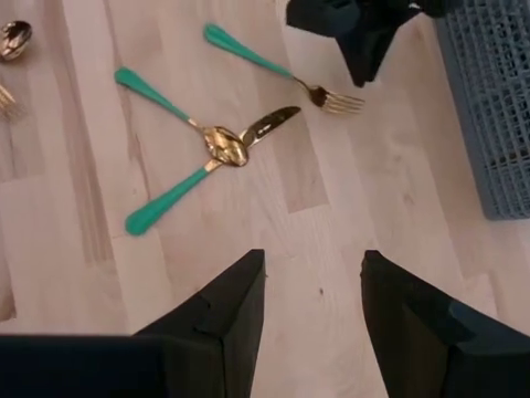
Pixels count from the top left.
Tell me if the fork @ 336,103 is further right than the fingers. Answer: yes
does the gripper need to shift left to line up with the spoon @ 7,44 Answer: yes
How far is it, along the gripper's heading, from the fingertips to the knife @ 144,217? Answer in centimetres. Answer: About 24.2 centimetres, forward only.
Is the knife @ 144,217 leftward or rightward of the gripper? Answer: Left!
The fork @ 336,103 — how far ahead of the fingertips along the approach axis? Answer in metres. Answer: Still 0.349 metres.
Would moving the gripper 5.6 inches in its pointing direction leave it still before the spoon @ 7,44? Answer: yes
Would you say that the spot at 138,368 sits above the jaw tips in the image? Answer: No.
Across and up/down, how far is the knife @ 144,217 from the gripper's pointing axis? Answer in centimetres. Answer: It's 15.3 centimetres to the left and 8.8 centimetres down.
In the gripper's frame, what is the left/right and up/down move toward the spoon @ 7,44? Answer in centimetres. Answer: The sideways and vertical offset from the gripper's axis to the spoon @ 7,44 is 29.0 centimetres to the left and 7.9 centimetres up.
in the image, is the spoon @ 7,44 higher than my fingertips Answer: Yes.
